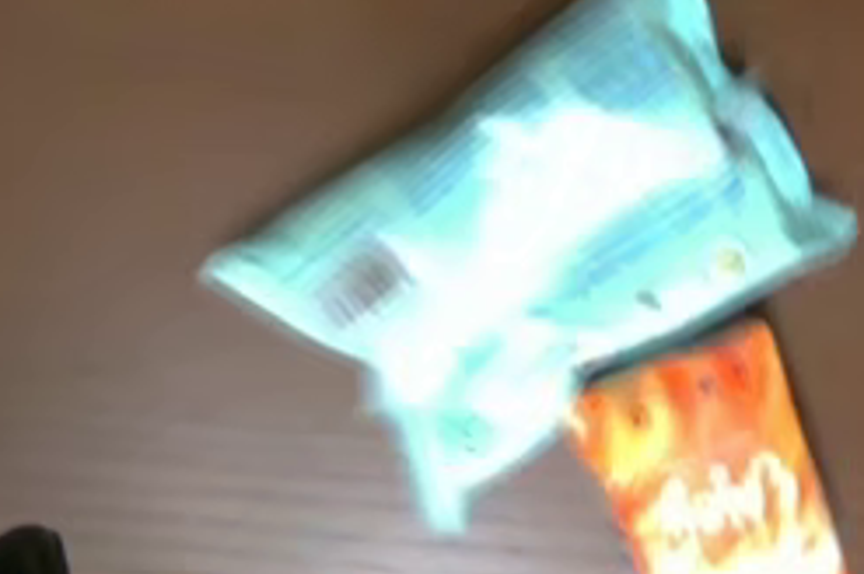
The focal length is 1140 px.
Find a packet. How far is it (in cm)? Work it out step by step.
Location: (687, 439)
Edge pixels: (627, 533), (817, 470)
Apparent size = √((817 − 627)² + (533 − 470)²) = 200 px
Real size ≈ 4.6 cm
Depth = focal length × real size / apparent size = 1140 × 4.6 / 200 = 26.2 cm
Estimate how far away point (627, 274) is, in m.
0.263
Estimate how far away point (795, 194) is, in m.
0.278
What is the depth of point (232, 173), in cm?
27.9
